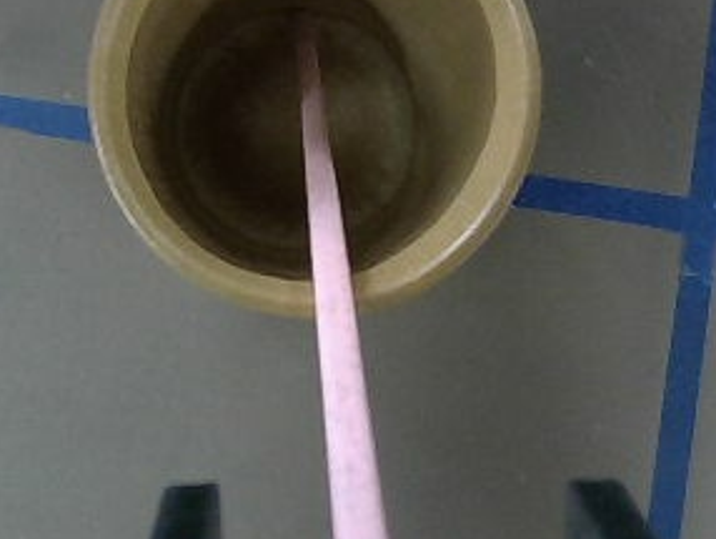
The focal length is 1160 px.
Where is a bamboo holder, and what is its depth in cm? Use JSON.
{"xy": [516, 116], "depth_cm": 21.0}
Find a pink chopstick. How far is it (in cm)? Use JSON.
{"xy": [339, 357], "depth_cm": 18.4}
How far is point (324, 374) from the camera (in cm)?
18.3
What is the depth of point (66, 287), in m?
0.329
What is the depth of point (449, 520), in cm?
32.8
